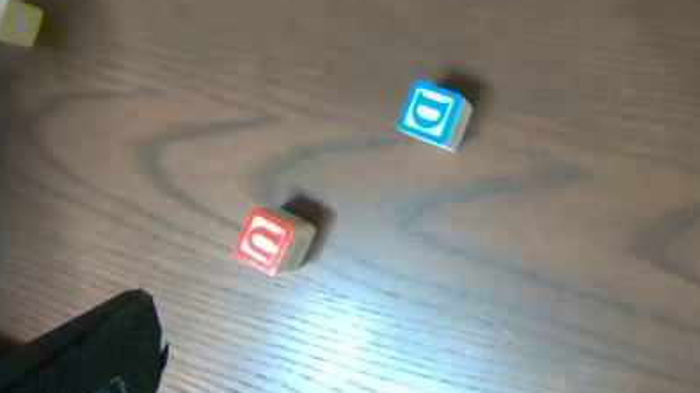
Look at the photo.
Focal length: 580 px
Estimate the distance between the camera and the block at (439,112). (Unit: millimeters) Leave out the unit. 316
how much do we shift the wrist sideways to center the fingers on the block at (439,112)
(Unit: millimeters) 3 to the right
